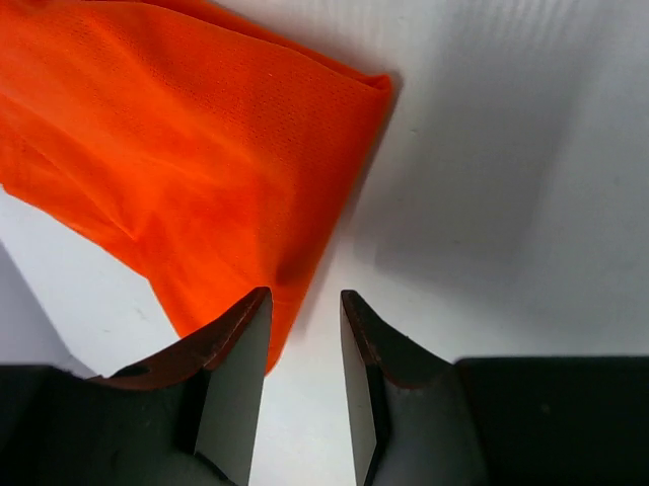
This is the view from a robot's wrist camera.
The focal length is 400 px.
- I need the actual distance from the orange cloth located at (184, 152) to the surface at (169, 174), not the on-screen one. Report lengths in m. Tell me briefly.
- Around 0.020m.
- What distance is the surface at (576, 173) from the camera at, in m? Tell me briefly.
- 0.102m from the camera.
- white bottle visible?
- no
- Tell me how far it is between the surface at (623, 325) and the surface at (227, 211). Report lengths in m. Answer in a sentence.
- They're about 0.142m apart.
